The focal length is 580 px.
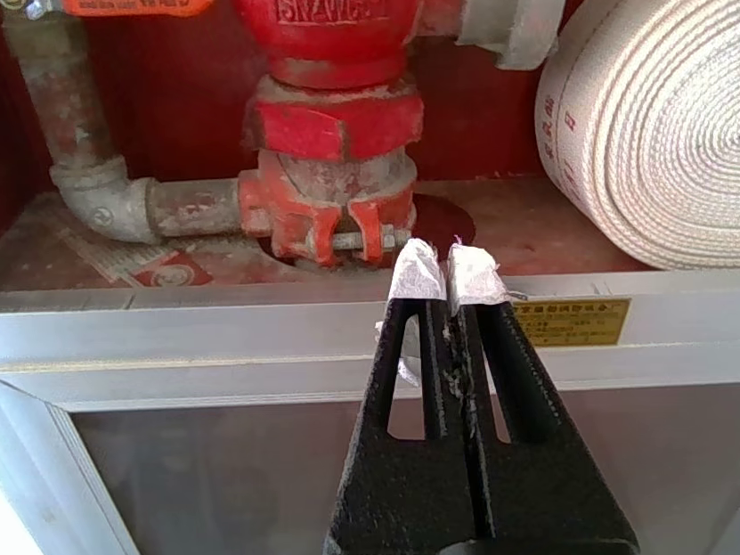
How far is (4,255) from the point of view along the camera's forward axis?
371 millimetres

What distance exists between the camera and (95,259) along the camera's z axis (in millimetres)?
365

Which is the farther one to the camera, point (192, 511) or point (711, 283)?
point (192, 511)

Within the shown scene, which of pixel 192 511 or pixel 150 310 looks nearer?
pixel 150 310

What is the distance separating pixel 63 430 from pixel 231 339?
13.4 cm

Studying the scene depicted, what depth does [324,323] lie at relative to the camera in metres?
0.30

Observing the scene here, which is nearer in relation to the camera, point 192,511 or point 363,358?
point 363,358

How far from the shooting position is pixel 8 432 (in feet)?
1.16

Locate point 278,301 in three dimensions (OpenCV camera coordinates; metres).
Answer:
(-0.047, 0.012, 0.298)

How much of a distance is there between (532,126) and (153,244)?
27.0 centimetres

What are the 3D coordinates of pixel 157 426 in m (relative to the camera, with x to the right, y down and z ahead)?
(-0.128, 0.090, 0.351)

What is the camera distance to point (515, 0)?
10.12 inches

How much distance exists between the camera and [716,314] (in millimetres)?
305

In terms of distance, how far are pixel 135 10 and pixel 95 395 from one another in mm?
205

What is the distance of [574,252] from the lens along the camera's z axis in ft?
1.14

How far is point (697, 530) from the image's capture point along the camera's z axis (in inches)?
17.73

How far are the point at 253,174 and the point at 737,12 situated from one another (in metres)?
0.26

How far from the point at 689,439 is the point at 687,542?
154 millimetres

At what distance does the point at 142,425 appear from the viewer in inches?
13.82

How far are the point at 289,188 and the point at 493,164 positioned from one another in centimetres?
17.4

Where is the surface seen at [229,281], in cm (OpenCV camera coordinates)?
(-8.3, 0.2, 34.4)
